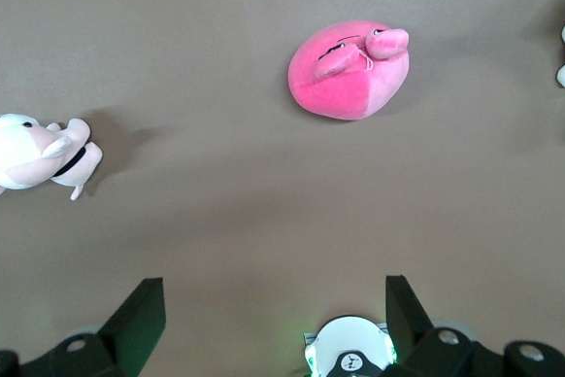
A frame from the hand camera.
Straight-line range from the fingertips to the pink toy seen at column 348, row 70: 391 mm.
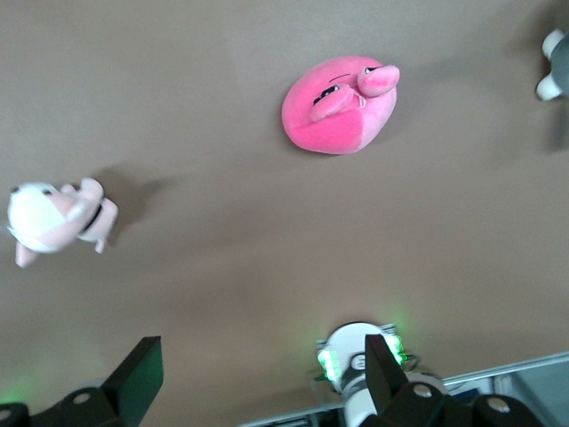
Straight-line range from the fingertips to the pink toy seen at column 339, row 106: 360 mm.
